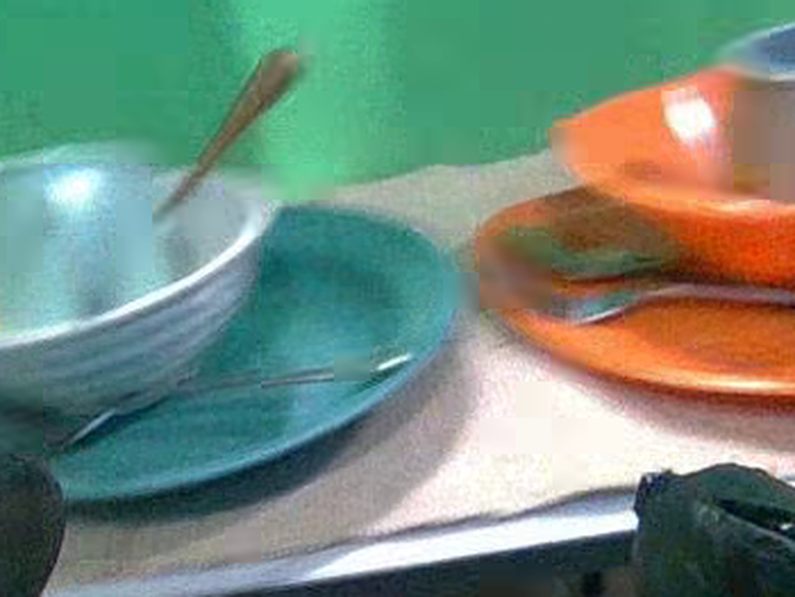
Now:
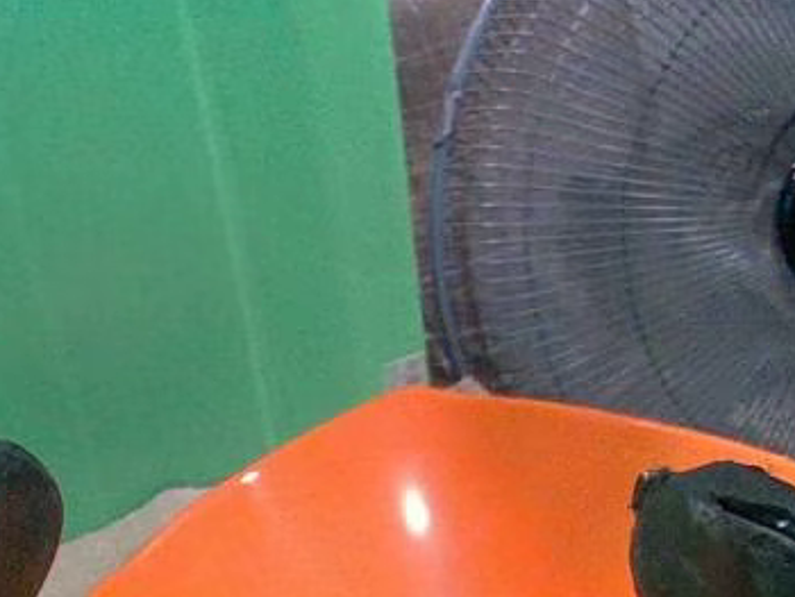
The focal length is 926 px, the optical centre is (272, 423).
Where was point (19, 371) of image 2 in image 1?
[496, 18]
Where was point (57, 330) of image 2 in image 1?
out of view
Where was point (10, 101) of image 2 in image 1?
out of view
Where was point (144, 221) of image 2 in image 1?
out of view
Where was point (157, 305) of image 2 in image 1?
out of view
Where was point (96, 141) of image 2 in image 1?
out of view
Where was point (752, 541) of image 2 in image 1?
on the gripper
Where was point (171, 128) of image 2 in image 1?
out of view
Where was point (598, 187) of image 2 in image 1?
out of view
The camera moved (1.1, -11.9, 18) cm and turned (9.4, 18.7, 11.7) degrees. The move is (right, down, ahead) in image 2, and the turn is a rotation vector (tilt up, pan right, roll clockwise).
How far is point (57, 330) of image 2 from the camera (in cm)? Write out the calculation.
Match in image 1: out of view, so can't triangulate
Depth ≈ 35.6 cm
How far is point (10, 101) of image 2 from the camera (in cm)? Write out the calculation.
Match in image 1: out of view, so can't triangulate
Depth ≈ 32.2 cm
